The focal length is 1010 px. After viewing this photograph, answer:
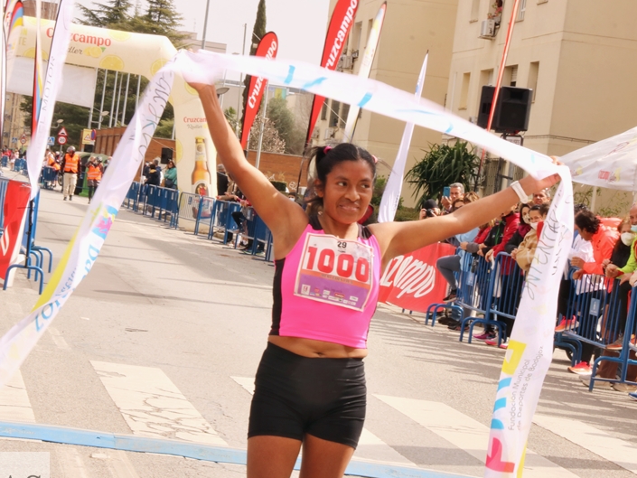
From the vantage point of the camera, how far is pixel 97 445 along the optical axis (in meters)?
6.02

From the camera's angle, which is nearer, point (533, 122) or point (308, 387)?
point (308, 387)

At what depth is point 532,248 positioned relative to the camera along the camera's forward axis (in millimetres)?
12543

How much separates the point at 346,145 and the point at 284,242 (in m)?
0.45

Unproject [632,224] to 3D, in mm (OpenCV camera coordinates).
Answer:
(3719, -171, 11926)

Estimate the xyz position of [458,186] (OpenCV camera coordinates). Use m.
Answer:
(2.32, -0.87, 16.72)

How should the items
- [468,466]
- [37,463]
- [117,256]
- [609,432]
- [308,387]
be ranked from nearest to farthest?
1. [308,387]
2. [37,463]
3. [468,466]
4. [609,432]
5. [117,256]

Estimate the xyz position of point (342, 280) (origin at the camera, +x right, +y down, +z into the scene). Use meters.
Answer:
(0.09, 0.15, 3.73)

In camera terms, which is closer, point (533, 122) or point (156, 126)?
point (156, 126)

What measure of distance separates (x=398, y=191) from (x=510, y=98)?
3.98 meters

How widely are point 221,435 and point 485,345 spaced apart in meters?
7.43

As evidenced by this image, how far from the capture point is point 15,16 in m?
18.0

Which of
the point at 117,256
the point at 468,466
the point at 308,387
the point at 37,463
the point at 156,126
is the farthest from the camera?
the point at 117,256

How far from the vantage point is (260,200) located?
378 cm

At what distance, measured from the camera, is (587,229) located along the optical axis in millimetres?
12543

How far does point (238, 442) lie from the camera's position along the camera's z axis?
263 inches

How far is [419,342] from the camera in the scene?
1289 cm

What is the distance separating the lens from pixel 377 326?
14.0 m

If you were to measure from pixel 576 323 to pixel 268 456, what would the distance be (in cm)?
954

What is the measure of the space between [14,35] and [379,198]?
88.4ft

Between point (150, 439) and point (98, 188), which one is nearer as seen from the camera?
point (98, 188)

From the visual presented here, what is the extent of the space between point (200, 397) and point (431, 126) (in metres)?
4.19

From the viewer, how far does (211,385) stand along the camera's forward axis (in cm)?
842
